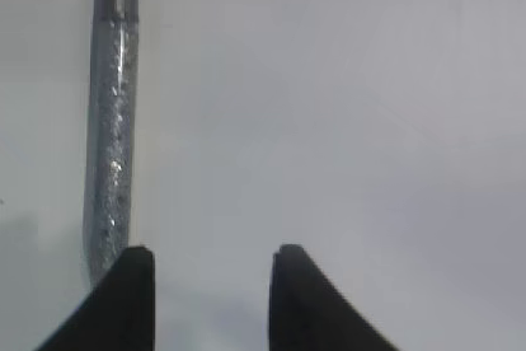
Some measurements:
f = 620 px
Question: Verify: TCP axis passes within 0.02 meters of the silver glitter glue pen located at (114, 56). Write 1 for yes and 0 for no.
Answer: 0

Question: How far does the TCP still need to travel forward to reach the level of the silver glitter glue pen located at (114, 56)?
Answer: About 11.3 centimeters along the axis.

